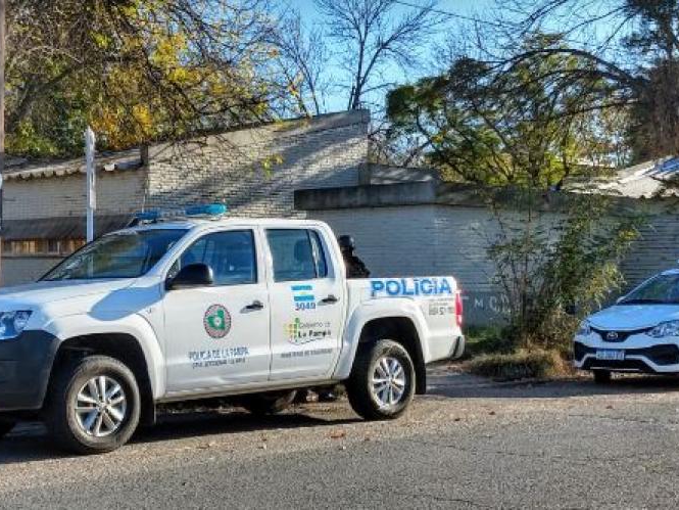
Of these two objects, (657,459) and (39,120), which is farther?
(39,120)

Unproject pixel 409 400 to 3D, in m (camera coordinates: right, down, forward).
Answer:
(0.69, 1.43, 9.98)

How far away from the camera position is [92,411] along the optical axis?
796 cm

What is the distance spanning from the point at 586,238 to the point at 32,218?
1073cm

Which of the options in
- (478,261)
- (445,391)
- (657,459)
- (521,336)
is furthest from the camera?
(478,261)

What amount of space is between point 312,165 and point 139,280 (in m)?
13.0

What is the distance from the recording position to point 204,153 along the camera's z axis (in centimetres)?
1860

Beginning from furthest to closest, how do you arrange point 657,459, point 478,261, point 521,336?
point 478,261 > point 521,336 > point 657,459

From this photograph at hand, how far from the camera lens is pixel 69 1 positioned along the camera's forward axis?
13.9m

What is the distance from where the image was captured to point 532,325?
1529 cm

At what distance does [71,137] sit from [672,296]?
14.7m

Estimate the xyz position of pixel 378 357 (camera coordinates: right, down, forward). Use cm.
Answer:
(37, 97, 966)

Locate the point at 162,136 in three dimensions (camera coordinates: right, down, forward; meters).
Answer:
(-2.89, -1.94, 16.65)

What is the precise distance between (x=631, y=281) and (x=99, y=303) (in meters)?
15.8

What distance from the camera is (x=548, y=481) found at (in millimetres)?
6917

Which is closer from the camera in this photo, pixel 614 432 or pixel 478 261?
pixel 614 432

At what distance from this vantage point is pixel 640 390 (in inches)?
485

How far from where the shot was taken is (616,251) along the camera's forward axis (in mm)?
15282

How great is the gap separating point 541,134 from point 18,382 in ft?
53.7

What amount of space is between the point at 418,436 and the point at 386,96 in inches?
879

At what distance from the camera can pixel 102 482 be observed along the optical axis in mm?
6975

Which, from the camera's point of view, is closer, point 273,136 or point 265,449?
point 265,449

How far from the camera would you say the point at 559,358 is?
14.2 metres
